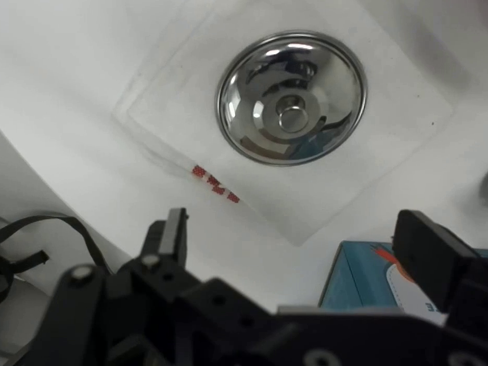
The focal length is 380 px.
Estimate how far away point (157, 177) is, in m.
0.299
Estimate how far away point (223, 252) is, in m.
0.350
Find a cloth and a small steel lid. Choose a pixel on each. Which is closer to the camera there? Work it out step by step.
Cloth: at (298, 194), depth ≈ 28.8 cm
Small steel lid: at (292, 86), depth ≈ 23.1 cm
Comparison: 23.1 < 28.8
Closer: small steel lid
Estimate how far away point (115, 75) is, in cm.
25.1
